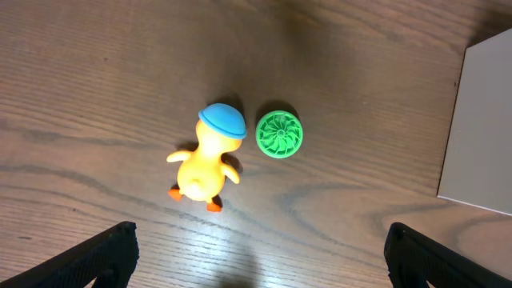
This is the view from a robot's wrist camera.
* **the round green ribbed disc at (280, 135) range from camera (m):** 0.28
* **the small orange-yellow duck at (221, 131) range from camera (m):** 0.25
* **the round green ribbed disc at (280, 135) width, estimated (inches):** 2
